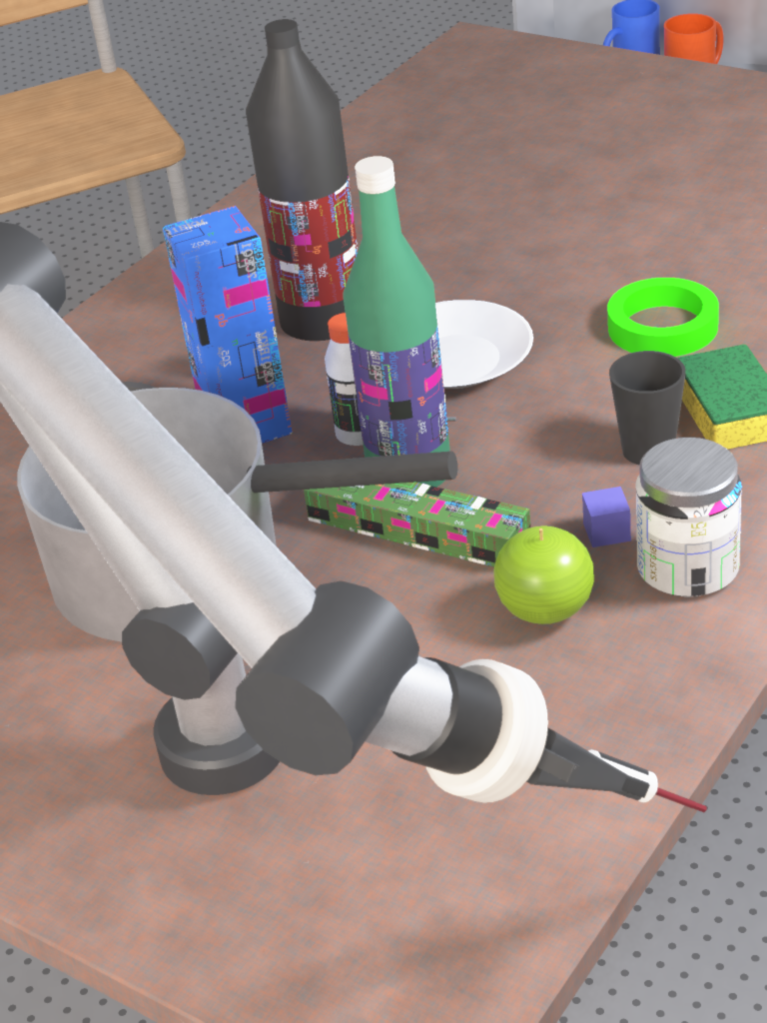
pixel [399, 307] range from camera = 146 centimeters.
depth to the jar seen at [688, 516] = 138 centimeters.
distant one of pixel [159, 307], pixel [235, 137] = Pixel [235, 137].
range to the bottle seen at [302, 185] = 168 centimeters.
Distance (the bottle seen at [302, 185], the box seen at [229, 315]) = 18 centimeters.
